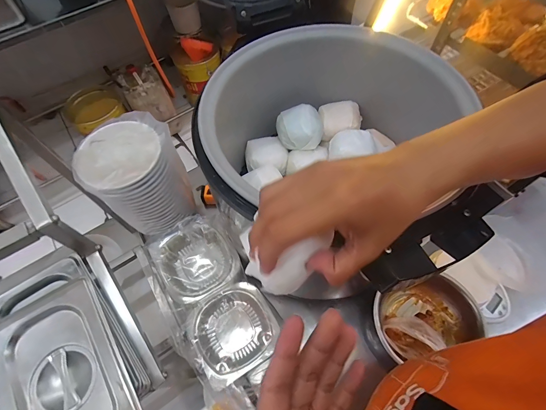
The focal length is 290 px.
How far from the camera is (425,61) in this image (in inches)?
16.85

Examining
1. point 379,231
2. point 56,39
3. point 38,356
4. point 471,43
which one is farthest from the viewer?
point 56,39

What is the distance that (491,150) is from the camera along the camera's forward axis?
0.727 ft

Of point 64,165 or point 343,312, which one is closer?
point 64,165

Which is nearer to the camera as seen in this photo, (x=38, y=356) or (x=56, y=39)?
(x=38, y=356)

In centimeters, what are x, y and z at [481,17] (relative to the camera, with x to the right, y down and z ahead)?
(35.4, -31.7, 49.2)

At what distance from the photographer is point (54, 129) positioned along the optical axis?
1.993m

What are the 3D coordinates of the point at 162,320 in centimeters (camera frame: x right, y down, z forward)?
(-19.1, 20.0, 50.3)

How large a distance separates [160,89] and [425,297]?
1.668 metres

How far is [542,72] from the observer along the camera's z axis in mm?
427

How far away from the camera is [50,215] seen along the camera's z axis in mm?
285

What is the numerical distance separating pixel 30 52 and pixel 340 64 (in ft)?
6.623

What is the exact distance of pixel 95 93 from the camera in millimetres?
1557

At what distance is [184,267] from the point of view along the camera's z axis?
53.7cm

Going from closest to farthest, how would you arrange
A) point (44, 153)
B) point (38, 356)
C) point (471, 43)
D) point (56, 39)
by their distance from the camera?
point (38, 356) < point (44, 153) < point (471, 43) < point (56, 39)

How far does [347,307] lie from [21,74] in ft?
7.254

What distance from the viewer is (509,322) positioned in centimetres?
53.0

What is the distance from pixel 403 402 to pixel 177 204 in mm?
440

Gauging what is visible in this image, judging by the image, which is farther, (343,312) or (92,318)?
(343,312)

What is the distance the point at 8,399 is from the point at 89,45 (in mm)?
2126

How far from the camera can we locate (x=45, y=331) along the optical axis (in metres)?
0.307

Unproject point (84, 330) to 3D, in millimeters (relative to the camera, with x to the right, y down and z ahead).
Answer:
(-203, 135, 313)

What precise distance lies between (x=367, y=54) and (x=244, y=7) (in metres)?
0.213
